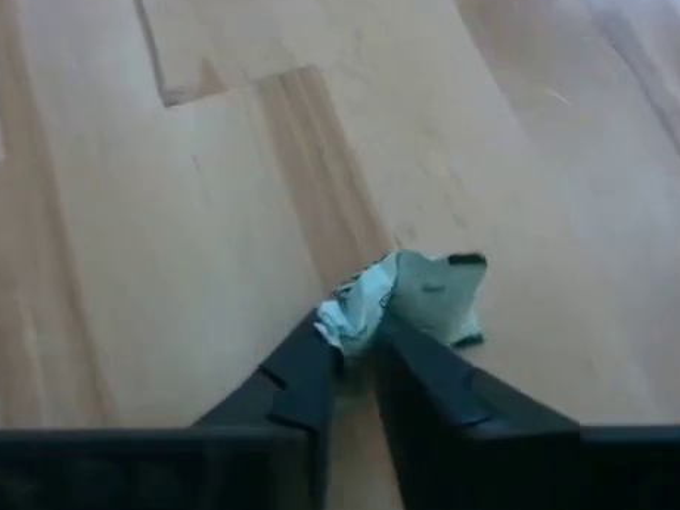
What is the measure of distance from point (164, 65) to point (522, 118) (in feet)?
0.320

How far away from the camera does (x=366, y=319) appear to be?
0.318 ft

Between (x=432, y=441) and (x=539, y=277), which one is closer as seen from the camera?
(x=432, y=441)

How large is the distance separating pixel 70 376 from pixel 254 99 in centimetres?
8.2

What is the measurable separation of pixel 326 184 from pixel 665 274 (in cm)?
8.4

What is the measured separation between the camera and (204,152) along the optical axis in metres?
0.123

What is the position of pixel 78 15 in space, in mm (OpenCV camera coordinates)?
(-75, -69, 133)

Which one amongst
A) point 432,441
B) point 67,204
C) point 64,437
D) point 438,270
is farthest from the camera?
point 67,204

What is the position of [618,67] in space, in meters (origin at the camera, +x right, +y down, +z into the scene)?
(0.076, -0.051, 0.133)

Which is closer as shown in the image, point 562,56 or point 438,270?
point 438,270

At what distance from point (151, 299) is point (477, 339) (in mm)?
77

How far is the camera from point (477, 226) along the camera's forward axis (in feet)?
0.391

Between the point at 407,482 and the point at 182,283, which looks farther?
the point at 182,283

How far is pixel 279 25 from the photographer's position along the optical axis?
0.438ft

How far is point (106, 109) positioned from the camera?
0.125 metres

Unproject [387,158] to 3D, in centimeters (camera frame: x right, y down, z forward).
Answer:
(1.2, -2.5, 12.3)

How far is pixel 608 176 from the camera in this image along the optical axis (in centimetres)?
12.4

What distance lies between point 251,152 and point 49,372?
71 millimetres

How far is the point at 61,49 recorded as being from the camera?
130 millimetres

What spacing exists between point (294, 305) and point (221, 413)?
52 millimetres

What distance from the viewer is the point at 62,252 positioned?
0.114 m

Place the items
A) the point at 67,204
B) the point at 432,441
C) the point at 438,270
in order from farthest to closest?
the point at 67,204 → the point at 438,270 → the point at 432,441

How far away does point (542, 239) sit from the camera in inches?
4.67
